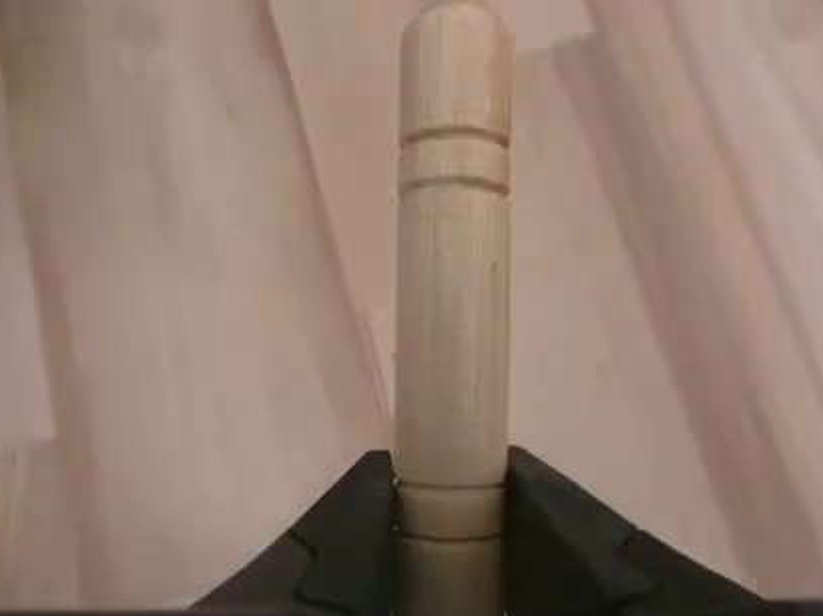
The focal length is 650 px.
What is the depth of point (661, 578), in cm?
6.4
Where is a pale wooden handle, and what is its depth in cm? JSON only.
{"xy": [456, 47], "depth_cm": 9.7}
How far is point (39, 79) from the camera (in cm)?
32.2
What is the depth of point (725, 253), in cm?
25.8
